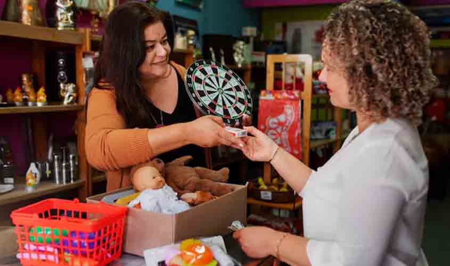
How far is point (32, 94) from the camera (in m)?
2.84
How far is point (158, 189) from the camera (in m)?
1.34
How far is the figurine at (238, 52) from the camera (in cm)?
512.5
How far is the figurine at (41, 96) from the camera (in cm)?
285.7
